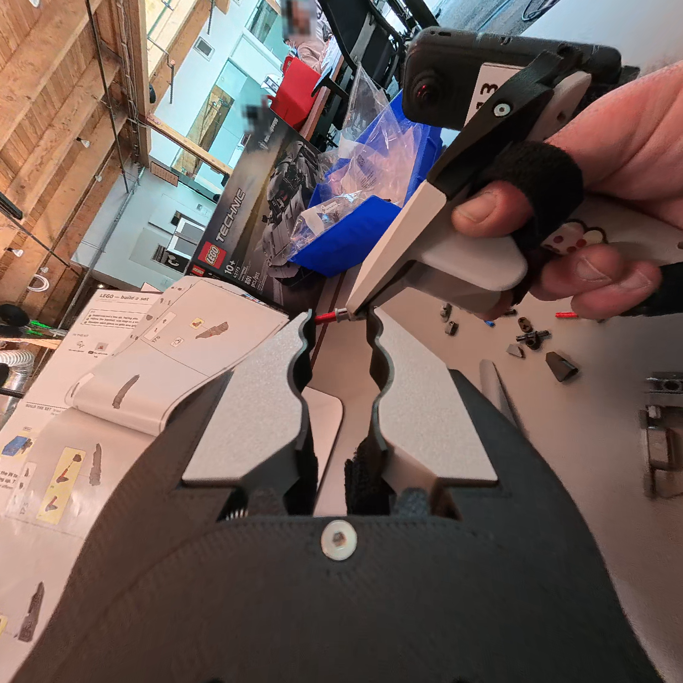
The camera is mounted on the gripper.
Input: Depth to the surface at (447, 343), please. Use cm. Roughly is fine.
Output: 32 cm
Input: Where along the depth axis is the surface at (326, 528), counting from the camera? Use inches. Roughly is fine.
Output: 2 in
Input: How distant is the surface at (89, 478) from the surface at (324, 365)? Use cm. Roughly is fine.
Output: 34 cm
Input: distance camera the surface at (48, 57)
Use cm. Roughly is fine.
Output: 332 cm
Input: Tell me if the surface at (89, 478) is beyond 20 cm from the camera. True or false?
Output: true
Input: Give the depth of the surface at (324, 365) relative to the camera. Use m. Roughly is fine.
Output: 0.52 m
